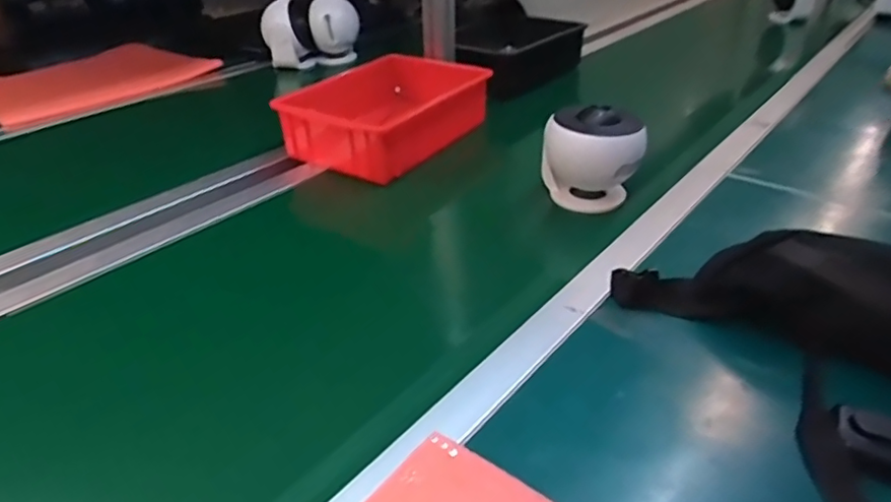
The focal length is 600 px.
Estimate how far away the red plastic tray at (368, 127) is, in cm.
93.3
